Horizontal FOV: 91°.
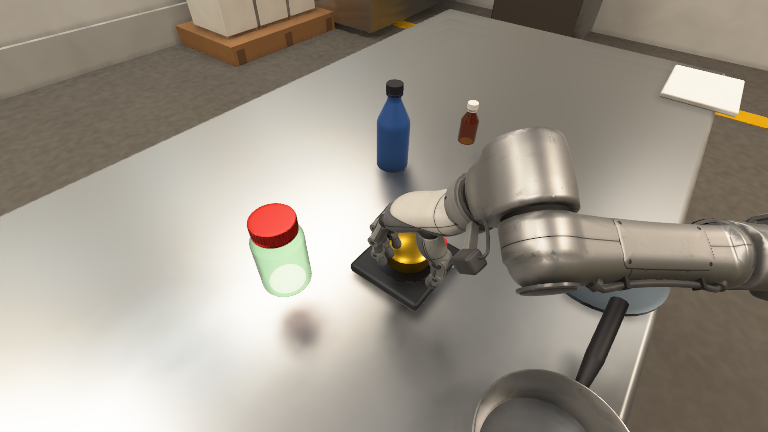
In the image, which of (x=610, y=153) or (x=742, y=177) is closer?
(x=610, y=153)

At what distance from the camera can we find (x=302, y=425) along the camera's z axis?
0.444 meters

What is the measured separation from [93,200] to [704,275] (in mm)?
927

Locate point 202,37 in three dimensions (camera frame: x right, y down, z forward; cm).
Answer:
(-153.5, -150.9, 319.6)

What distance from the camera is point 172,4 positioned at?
3.346 metres

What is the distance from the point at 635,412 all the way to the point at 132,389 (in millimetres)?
1464

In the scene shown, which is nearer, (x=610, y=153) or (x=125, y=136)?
(x=610, y=153)

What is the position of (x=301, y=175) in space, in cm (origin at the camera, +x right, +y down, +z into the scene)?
(-17.0, -8.3, 77.8)

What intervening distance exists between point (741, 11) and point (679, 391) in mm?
3533

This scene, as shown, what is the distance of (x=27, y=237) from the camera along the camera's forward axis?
2.122ft

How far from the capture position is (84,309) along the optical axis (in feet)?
1.803

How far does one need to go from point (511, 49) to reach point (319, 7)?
3131 millimetres

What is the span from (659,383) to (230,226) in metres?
1.517

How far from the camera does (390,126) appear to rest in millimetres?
711

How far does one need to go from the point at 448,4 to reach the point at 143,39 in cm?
322.8

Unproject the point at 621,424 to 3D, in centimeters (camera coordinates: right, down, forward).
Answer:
(25.2, 22.1, 40.0)

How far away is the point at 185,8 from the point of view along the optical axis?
3389 millimetres

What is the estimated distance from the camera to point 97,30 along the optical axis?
2956 mm

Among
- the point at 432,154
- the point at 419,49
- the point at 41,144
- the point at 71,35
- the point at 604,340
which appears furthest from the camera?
the point at 71,35

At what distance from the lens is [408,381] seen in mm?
482

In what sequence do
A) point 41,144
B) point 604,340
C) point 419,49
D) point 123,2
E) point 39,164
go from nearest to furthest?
1. point 604,340
2. point 419,49
3. point 39,164
4. point 41,144
5. point 123,2

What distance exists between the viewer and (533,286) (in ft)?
0.975

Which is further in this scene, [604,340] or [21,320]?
[21,320]
